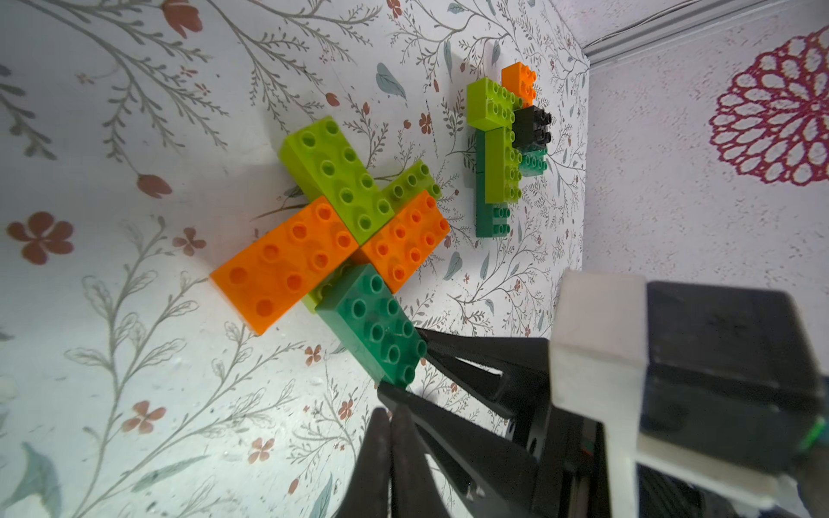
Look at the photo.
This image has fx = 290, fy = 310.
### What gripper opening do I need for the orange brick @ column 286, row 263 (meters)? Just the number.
0.030

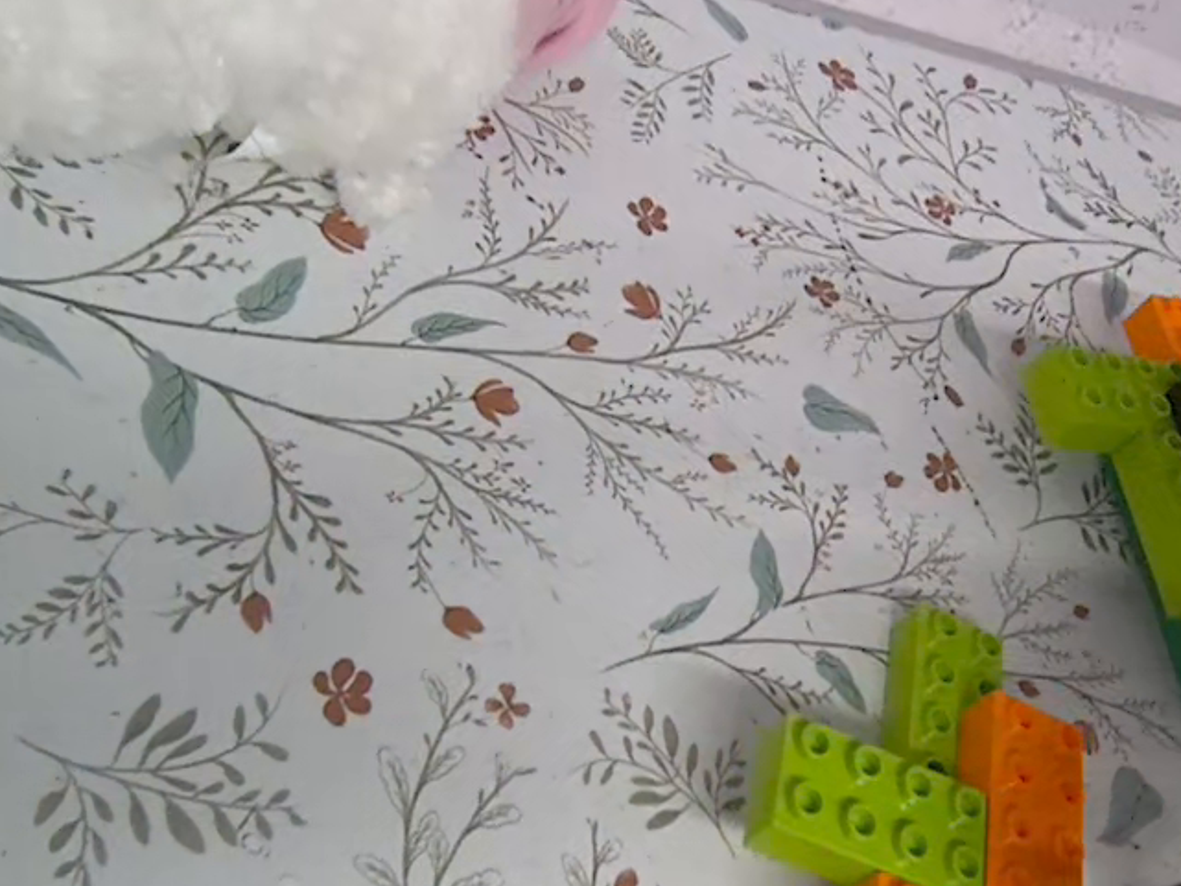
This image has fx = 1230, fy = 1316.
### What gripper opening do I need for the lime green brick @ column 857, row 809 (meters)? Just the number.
0.035

